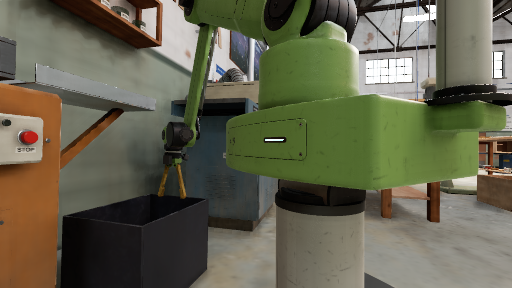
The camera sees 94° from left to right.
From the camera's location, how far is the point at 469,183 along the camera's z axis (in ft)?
14.742

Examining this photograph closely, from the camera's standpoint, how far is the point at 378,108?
0.243 m

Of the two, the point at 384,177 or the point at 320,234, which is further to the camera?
the point at 320,234

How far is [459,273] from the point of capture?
3.846ft

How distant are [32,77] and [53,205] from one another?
985mm

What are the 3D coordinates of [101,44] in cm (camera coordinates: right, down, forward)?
(-101.5, -65.4, 158.4)

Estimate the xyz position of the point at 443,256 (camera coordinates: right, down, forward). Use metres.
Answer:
(1.056, 0.634, 1.358)

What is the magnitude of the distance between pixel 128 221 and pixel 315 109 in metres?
1.139

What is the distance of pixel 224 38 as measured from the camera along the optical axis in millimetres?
3593

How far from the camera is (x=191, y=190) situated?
1.808 metres

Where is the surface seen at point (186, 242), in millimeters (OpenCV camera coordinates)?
(-285, 404, 988)

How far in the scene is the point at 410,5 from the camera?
22.722ft

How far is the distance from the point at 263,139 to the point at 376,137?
15.4cm

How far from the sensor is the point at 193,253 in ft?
3.417

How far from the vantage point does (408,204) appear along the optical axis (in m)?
2.648

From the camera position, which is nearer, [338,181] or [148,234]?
[338,181]

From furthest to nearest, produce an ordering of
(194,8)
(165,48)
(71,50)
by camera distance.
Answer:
1. (165,48)
2. (71,50)
3. (194,8)

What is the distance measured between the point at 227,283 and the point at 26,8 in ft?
5.313

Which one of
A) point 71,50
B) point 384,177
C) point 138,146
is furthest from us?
point 138,146

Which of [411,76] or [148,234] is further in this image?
[411,76]

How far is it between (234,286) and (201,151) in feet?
3.264

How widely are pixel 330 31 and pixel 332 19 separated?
0.088ft

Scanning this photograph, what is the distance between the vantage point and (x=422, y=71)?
32.546 feet
